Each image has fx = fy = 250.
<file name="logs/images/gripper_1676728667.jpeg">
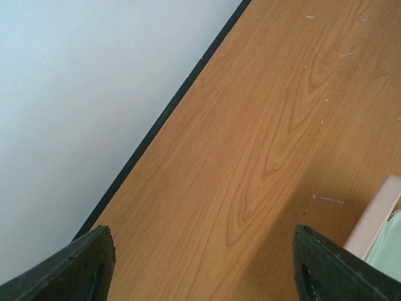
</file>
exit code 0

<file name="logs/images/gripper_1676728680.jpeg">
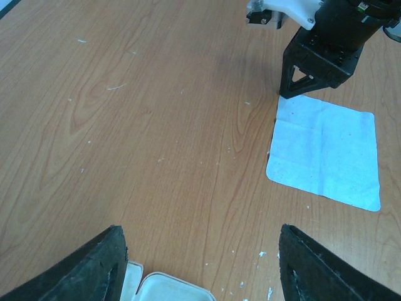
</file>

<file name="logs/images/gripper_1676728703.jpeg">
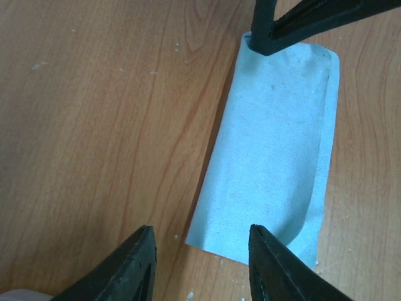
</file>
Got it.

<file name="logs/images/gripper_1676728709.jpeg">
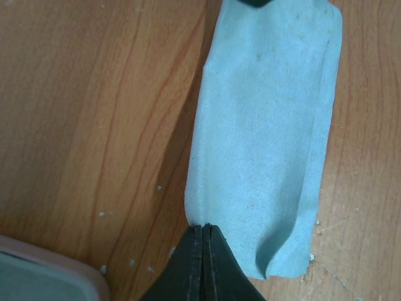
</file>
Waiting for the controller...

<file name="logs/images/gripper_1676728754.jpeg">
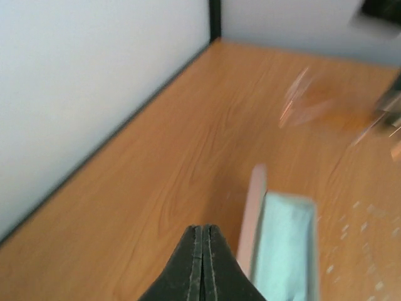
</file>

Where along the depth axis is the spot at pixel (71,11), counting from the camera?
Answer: Approx. 36.6 centimeters
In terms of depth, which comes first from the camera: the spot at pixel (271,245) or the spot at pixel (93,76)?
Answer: The spot at pixel (271,245)
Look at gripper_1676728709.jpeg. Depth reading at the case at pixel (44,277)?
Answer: Approx. 9.9 centimeters
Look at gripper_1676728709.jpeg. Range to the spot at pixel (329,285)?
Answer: Approx. 11.4 centimeters
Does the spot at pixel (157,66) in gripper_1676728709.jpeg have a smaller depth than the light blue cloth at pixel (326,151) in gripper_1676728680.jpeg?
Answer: Yes
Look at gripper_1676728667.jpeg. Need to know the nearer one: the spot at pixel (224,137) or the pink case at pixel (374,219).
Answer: The pink case at pixel (374,219)
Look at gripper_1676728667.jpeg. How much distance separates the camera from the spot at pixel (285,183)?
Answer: Approx. 30.7 centimeters
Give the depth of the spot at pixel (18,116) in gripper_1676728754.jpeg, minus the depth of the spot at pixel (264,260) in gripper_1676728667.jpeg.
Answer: 6.7 centimeters
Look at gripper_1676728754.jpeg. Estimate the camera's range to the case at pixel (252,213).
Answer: Approx. 26.7 centimeters
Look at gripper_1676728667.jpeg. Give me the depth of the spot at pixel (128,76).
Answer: Approx. 37.0 centimeters
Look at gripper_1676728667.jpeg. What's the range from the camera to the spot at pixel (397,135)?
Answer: Approx. 28.5 centimeters
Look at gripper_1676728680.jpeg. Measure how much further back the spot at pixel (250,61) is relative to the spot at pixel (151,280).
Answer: Approx. 15.4 centimeters
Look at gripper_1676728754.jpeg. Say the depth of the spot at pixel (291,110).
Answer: Approx. 49.6 centimeters
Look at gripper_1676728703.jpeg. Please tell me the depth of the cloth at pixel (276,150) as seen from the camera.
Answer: Approx. 14.3 centimeters
